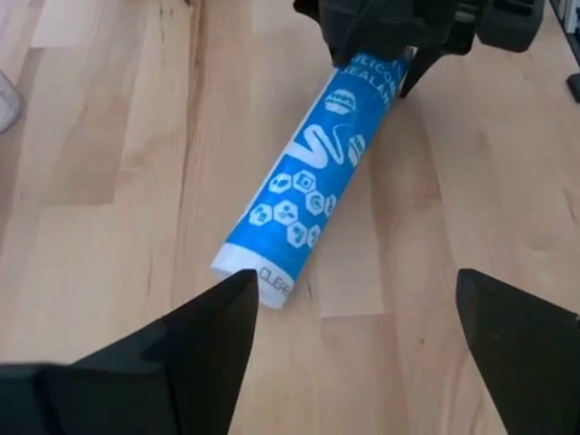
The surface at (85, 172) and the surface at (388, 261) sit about 22.4 cm from each other.
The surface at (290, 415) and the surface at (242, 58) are 27.7 cm apart.
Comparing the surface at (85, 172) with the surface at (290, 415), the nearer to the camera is the surface at (290, 415).
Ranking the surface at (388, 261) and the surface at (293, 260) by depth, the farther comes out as the surface at (388, 261).
